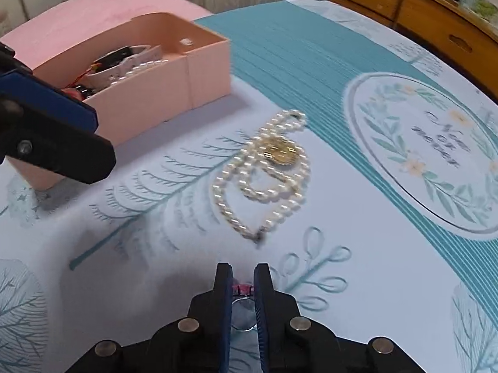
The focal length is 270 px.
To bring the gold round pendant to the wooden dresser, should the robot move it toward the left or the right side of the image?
right

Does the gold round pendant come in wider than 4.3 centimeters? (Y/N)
N

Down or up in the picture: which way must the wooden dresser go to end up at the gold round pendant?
down

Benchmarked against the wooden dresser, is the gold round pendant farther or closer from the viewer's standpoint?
closer

